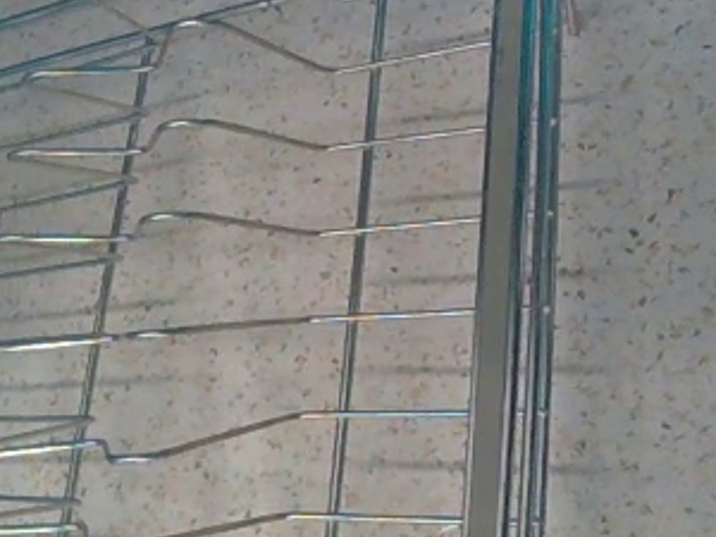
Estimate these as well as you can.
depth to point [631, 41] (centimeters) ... 30.7
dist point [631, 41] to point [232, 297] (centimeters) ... 16.9
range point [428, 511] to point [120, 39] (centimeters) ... 26.8
